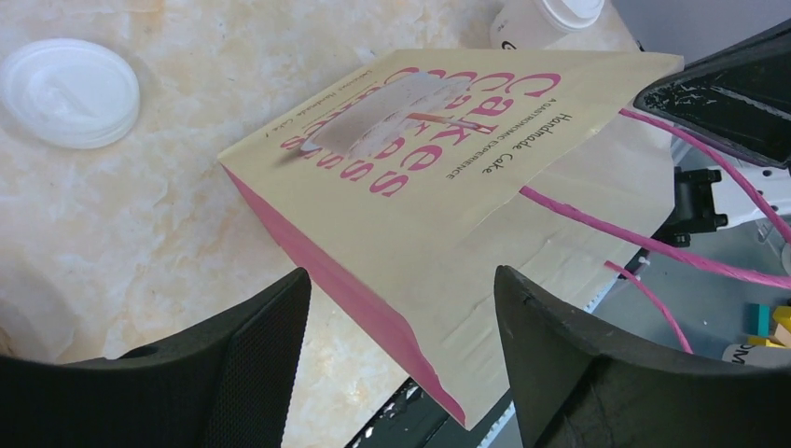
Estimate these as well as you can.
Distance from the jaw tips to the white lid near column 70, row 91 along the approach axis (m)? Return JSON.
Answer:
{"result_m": 0.220}
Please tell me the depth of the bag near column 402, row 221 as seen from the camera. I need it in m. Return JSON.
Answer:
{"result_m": 0.186}
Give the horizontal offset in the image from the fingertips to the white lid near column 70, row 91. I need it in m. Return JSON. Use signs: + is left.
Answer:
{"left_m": 0.280}
